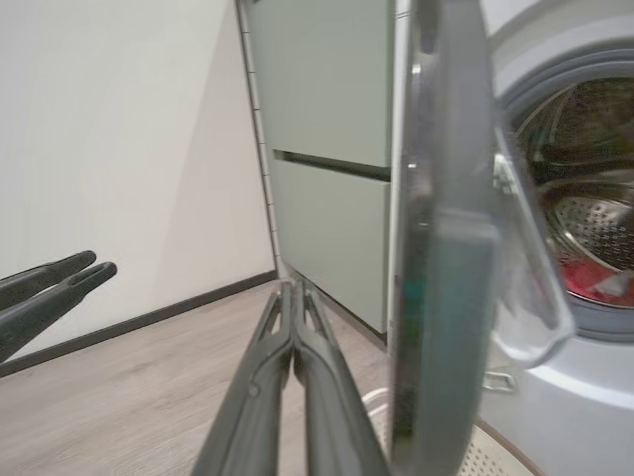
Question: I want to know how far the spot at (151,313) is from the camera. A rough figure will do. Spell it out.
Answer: one thousand one hundred five millimetres

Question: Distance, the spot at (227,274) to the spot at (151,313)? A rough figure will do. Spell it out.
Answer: three hundred one millimetres

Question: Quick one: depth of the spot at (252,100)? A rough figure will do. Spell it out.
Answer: one thousand fifteen millimetres

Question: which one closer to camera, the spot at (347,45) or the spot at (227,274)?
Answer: the spot at (347,45)

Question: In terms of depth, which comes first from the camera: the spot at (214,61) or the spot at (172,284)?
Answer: the spot at (214,61)

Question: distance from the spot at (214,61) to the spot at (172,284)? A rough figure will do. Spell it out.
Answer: seven hundred forty-five millimetres

